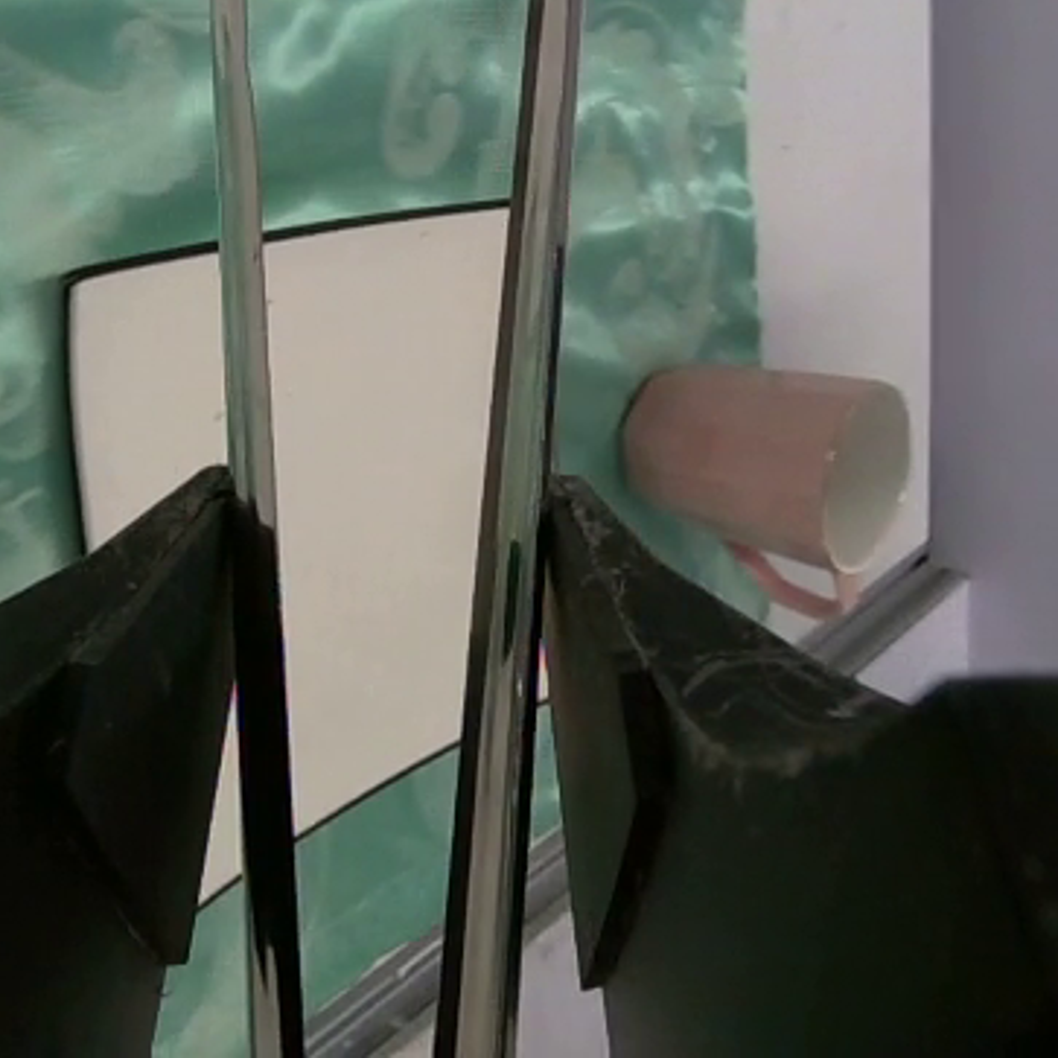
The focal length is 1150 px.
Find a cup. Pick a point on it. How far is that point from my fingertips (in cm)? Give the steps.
Where the fingertips would meet: at (391, 498), depth ≈ 14.9 cm
Cup: at (788, 461), depth ≈ 47.0 cm
Forward = object depth − fingertip depth = 47.0 − 14.9 = 32.1 cm
Right of the fingertips ≈ 15.1 cm
Down from the fingertips ≈ 2.1 cm
Straight-line distance = √(forward² + right² + down²) = √(32.1² + 15.1² + 2.1²) = 35.5 cm
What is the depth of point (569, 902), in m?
0.554
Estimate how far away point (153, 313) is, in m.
0.342
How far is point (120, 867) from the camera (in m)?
0.095
